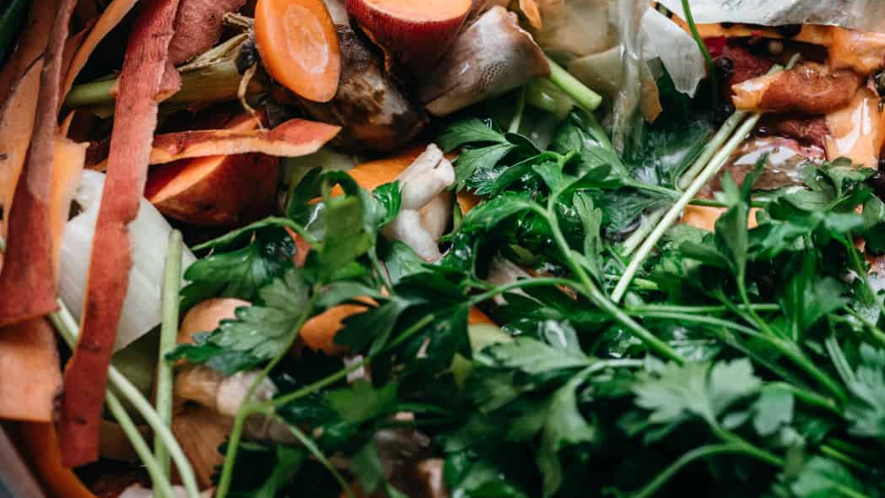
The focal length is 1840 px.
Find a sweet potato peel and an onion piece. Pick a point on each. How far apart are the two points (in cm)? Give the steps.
Sweet potato peel: pixel (120, 218), depth ≈ 40.9 cm
Onion piece: pixel (142, 261), depth ≈ 41.0 cm
Offset across the image ≈ 1.1 cm
Depth offset = 41.0 - 40.9 = 0.1 cm
Total distance = √(offset across the image² + depth offset²) = √(1.1² + 0.1²) = 1.1 cm
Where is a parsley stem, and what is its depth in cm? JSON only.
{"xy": [163, 439], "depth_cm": 38.9}
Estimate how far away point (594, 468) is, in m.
0.379
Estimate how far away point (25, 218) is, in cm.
40.7
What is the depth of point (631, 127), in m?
0.466
